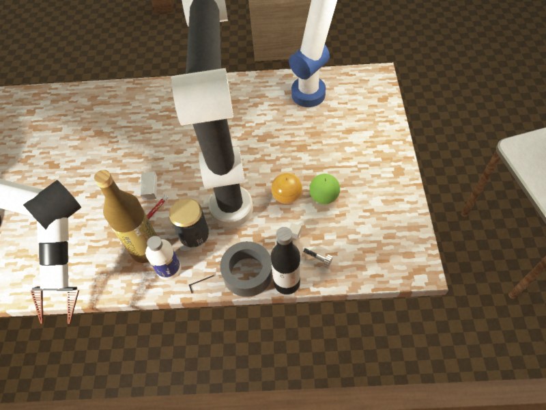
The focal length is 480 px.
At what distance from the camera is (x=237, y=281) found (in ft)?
3.43

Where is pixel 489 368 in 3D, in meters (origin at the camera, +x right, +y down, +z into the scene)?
(0.766, 0.580, 1.701)

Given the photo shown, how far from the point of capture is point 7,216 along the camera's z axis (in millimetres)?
1222

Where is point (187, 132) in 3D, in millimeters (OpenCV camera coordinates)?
(-239, -201, 1341)

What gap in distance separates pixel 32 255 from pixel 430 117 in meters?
1.86

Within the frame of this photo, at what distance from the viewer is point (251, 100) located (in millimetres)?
1396

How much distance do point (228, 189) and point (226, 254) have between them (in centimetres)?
14.6

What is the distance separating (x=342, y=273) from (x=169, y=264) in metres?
0.39

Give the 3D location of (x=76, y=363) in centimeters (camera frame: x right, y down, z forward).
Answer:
(-73.0, 58.8, 177.9)

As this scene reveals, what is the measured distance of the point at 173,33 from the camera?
9.015 feet

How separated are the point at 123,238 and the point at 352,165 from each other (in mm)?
602

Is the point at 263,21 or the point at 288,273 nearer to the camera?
the point at 288,273

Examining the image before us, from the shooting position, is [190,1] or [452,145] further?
[452,145]

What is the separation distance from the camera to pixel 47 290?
37.72 inches

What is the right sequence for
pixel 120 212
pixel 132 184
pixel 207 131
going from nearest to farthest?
pixel 207 131
pixel 120 212
pixel 132 184

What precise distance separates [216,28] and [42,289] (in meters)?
0.62

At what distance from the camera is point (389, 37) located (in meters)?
2.64

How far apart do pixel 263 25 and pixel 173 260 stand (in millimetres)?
1688

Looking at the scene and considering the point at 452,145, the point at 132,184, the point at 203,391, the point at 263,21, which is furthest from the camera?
the point at 263,21

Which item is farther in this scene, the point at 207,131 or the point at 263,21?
the point at 263,21

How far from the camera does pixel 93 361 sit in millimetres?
1781

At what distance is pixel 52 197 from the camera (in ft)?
3.06

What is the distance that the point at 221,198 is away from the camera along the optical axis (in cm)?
110.4
